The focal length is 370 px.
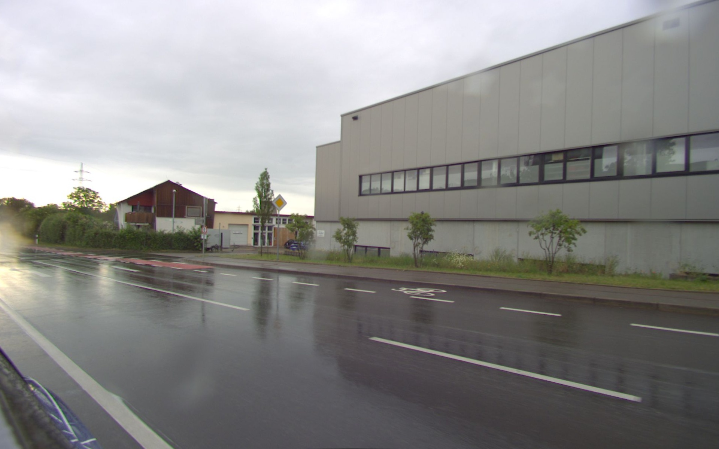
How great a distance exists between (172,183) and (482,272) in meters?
46.2

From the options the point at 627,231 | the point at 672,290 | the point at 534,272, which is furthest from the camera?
the point at 627,231

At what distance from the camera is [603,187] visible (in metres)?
14.8

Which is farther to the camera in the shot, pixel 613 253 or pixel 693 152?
pixel 613 253

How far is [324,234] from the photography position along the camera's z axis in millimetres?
36792

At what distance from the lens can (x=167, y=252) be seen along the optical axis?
3821 cm

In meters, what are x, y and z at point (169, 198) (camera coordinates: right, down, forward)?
(-23.84, -3.05, 48.24)

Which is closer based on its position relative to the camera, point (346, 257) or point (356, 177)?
point (346, 257)

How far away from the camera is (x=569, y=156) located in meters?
16.0

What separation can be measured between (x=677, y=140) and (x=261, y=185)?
80.2 feet

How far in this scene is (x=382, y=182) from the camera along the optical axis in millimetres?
24157

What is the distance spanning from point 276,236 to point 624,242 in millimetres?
48514

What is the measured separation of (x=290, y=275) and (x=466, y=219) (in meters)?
10.4

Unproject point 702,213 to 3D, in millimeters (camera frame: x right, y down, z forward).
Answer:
(11767, -307, 12621)

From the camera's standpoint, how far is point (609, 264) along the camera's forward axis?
44.1 ft

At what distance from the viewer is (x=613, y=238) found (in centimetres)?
1460

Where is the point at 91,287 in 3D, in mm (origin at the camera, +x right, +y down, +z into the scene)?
(-6918, 1635, 9835)

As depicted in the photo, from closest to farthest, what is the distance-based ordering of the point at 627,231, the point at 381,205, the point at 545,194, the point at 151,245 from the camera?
the point at 627,231
the point at 545,194
the point at 381,205
the point at 151,245

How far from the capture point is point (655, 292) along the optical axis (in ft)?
25.8

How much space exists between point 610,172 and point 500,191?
4.48 m

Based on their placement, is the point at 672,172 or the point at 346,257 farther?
the point at 346,257

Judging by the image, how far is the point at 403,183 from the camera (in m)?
23.2

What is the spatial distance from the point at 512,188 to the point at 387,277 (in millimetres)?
9579
